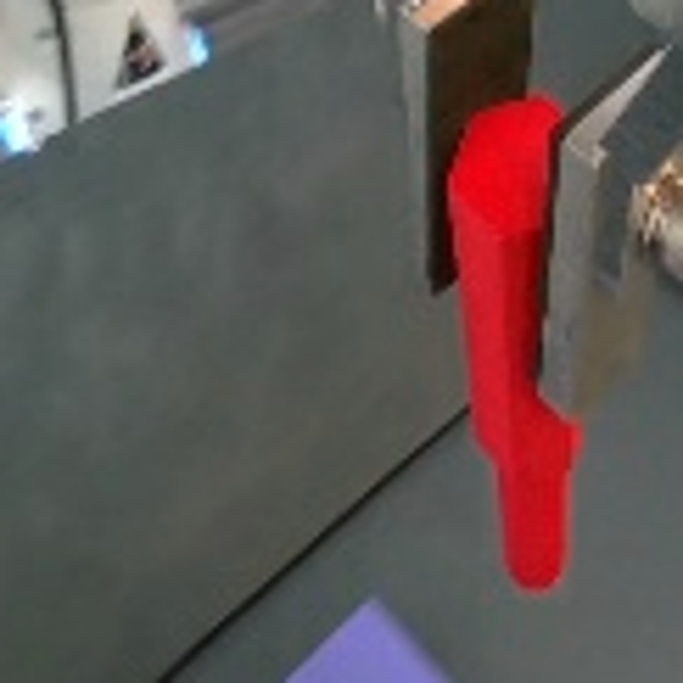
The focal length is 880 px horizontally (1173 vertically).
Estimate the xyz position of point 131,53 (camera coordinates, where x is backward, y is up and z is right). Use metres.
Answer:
(-0.607, 0.137, -0.132)

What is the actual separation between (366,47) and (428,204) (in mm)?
434

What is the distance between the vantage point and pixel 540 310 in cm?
13.9

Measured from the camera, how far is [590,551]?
1.657 ft

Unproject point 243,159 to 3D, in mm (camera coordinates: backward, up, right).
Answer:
(-517, 75, -53)

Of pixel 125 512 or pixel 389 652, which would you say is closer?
pixel 389 652

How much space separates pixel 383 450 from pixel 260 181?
0.139m

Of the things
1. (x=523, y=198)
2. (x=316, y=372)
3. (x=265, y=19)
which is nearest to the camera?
(x=523, y=198)

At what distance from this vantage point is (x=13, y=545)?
43.7cm

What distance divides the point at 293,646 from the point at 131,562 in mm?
91

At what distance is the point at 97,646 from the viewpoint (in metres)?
0.449

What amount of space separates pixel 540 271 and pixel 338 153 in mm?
419

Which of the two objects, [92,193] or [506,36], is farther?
[92,193]

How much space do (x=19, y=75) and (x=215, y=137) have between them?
0.196 m

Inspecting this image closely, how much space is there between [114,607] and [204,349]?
0.113 metres

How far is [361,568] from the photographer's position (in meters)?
0.506

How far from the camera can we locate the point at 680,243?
0.341 feet

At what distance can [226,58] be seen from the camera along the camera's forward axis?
20.32 inches

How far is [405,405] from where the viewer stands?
55.1 centimetres

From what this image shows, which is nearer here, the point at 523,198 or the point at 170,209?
the point at 523,198

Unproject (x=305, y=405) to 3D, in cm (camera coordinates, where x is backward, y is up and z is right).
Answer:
(-51.9, -2.9, -2.0)

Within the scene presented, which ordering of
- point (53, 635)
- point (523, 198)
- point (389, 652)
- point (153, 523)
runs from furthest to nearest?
point (153, 523)
point (53, 635)
point (389, 652)
point (523, 198)

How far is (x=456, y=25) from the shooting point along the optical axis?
13.1 cm
